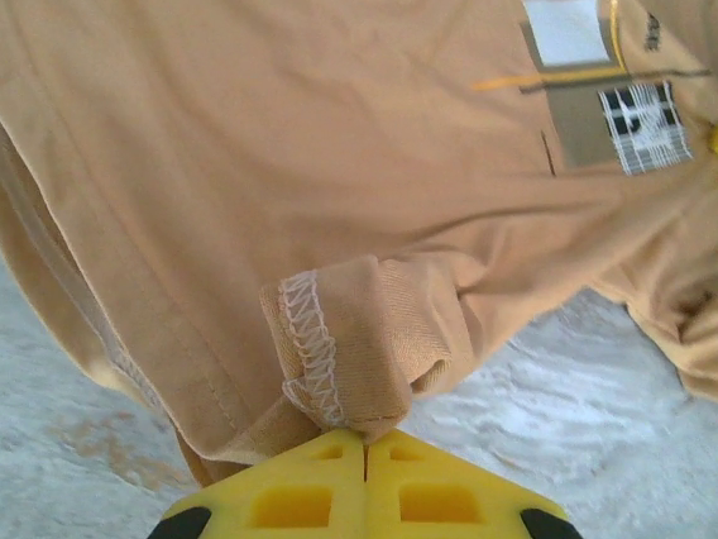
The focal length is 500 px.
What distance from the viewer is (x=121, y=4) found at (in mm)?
200

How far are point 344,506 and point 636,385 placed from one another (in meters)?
0.276

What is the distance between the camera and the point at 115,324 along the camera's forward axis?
155mm

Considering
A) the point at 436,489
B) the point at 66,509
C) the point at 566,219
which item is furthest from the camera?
the point at 566,219

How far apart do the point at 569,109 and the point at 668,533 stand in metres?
0.250

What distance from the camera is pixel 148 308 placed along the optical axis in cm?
16.3

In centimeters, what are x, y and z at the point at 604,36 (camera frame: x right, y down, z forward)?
(16.2, -15.4, 32.5)

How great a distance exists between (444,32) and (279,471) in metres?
0.261

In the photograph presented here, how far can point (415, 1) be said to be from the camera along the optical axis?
26.7 cm

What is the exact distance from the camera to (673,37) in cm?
35.4

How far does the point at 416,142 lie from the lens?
250 millimetres

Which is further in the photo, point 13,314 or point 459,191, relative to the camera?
point 459,191

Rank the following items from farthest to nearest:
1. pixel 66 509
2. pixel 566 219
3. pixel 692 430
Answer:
pixel 692 430, pixel 566 219, pixel 66 509

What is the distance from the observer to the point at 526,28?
298mm

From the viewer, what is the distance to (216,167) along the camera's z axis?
205 millimetres

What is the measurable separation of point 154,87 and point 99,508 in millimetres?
159

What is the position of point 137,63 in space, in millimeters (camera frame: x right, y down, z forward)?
(-89, -82, 197)

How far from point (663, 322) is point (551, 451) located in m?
0.107

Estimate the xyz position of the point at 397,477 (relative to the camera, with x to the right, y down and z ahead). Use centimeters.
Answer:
(0.6, 3.0, 7.1)

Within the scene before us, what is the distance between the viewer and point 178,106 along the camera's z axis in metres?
0.203

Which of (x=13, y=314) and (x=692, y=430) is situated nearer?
(x=13, y=314)

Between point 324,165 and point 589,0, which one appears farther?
point 589,0

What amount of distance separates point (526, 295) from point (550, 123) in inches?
4.49
